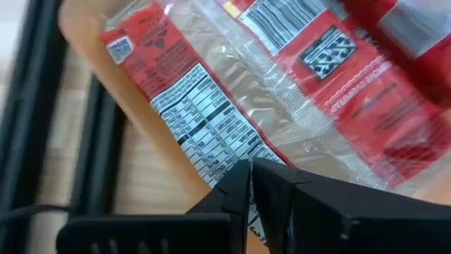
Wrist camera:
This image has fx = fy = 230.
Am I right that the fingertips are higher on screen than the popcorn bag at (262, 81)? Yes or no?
No.
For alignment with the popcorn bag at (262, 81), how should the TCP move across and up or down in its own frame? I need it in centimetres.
0.8 centimeters right / 3.8 centimeters up.
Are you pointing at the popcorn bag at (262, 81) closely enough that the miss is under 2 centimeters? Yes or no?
No.
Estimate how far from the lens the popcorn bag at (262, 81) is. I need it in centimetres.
Around 11.7 centimeters.
